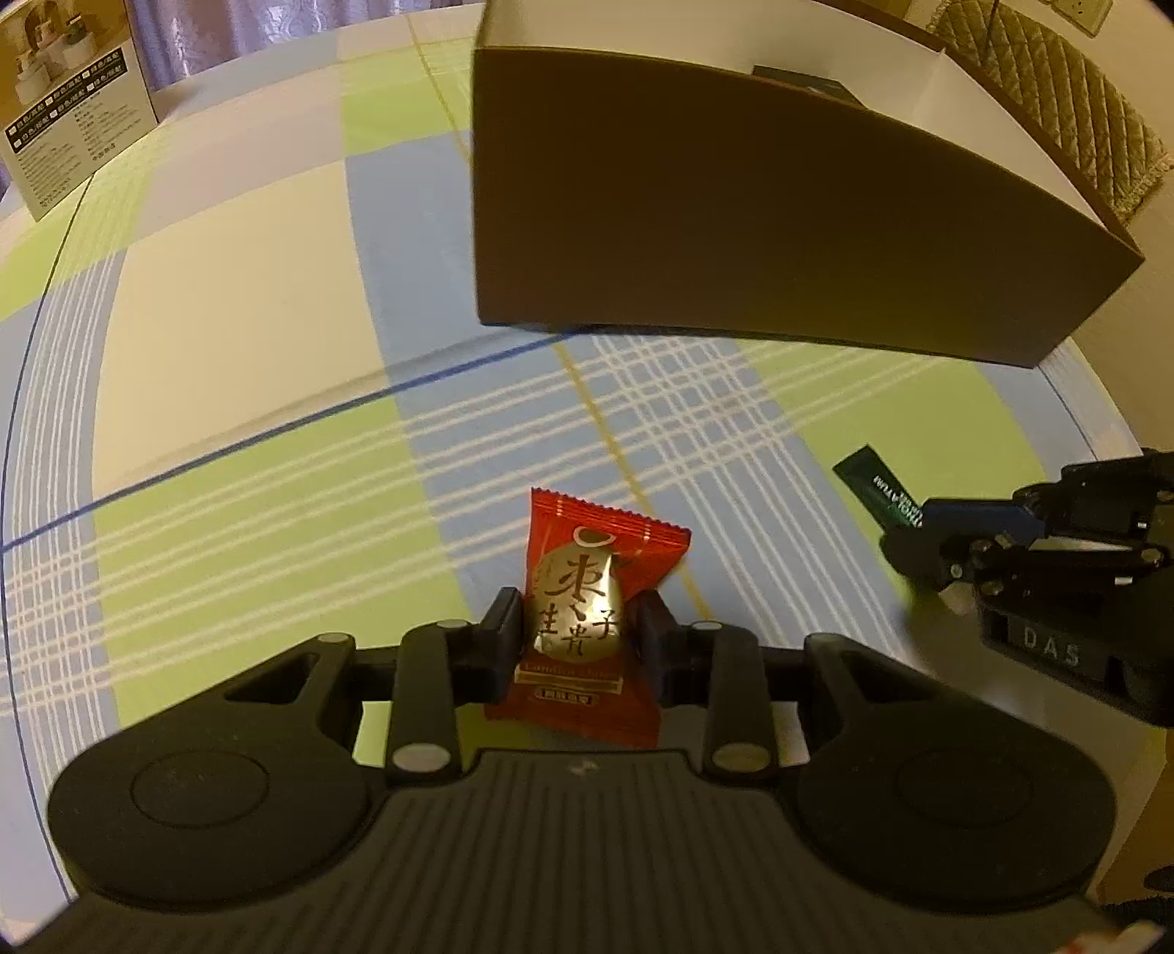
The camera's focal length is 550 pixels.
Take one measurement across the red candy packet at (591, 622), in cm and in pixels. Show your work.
Real span: about 6.6 cm
Opposite edges: (570, 731), (614, 509)
Span in the image = sqrt((614 - 570)^2 + (731 - 509)^2) = 226 px
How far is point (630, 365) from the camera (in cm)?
21.8
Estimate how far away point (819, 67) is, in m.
0.30
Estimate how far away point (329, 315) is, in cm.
20.7
